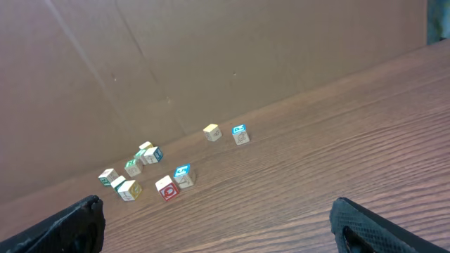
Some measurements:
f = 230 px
### Does the cream cube @ (130, 190) have a width larger than 2 centimetres?
yep

### How far is it from the white cube @ (240, 130) over to the cream cube @ (130, 190)? Roughly is fine. Say it as you would aloud.
twenty-six centimetres

